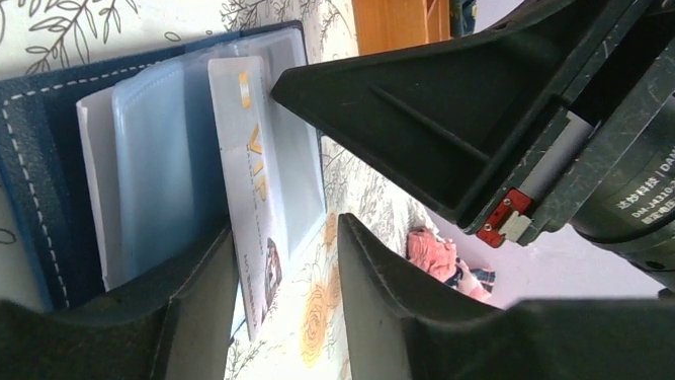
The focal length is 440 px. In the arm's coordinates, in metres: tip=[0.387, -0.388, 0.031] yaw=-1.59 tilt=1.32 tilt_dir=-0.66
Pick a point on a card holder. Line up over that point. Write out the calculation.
Card holder: at (24, 104)
Where the gripper would land: (268, 219)
Error right in the image ~ -0.084 m
Error up in the image ~ 0.028 m
Image right, in the arm's axes = (cos(yaw), sin(yaw)) = (cos(-1.59), sin(-1.59)) = (-0.019, -1.000)
Image up, in the arm's axes = (-sin(yaw), cos(yaw)) = (1.000, -0.019)
Move = error right * image right + error up * image up = -0.084 * (-0.019, -1.000) + 0.028 * (1.000, -0.019) = (0.030, 0.083) m
New position = tip + move = (0.387, -0.388) + (0.030, 0.083) = (0.417, -0.305) m
Distance to move = sqrt(0.030**2 + 0.083**2) = 0.088 m
Lined up before the move (within 0.02 m)? 0.088 >= 0.02, so no
